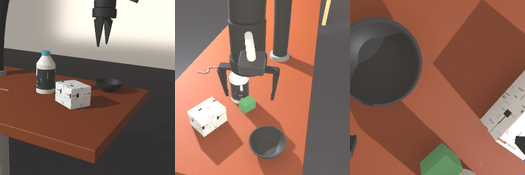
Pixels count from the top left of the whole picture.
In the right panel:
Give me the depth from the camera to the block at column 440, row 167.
32.9 cm

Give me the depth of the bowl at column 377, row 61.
30.5 cm

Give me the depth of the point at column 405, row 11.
29.7 cm

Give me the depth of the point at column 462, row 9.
30.6 cm

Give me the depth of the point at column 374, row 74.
30.9 cm

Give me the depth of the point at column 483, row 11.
31.1 cm

